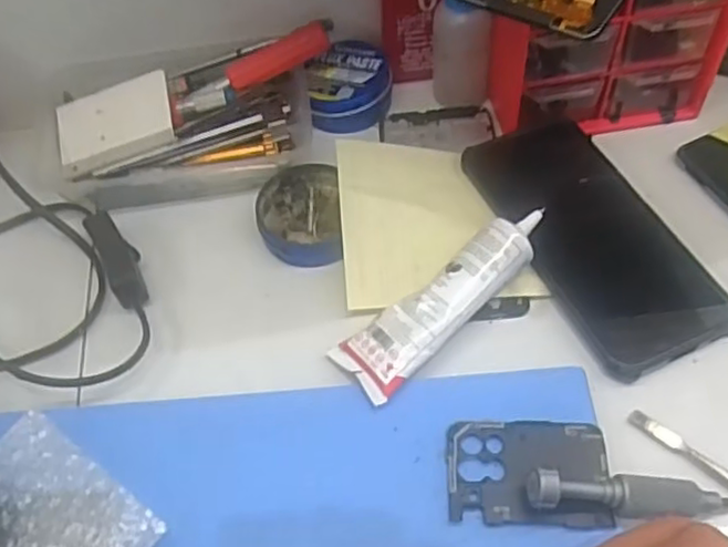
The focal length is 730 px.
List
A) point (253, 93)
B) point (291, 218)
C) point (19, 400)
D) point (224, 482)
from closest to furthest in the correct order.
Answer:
point (224, 482) → point (19, 400) → point (291, 218) → point (253, 93)

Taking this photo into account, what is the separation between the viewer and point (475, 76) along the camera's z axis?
1.528 ft

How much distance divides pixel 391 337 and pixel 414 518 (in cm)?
8.7

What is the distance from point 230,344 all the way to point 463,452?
0.450 feet

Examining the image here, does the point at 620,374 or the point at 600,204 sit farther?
the point at 600,204

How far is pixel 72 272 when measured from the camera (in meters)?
0.420

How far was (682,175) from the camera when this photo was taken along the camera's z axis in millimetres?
428

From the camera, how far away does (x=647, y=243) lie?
0.387 metres

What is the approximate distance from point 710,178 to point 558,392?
0.564ft

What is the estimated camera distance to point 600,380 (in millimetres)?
360

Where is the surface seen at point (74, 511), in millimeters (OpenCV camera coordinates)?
(-125, 103, 314)

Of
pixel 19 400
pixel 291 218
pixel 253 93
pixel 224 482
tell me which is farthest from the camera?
pixel 253 93

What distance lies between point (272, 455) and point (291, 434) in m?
0.014

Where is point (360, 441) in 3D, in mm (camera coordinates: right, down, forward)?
(-2, 80, 346)

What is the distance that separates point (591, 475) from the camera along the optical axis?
324mm

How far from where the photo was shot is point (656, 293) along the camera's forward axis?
375 mm

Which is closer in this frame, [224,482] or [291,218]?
[224,482]

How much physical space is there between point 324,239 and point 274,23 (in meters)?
0.168

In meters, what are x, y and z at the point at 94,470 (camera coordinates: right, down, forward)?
(-0.121, 0.088, 0.326)

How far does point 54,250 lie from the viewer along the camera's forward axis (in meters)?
0.427

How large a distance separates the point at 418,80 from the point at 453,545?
0.305 metres

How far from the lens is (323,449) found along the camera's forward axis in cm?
34.6
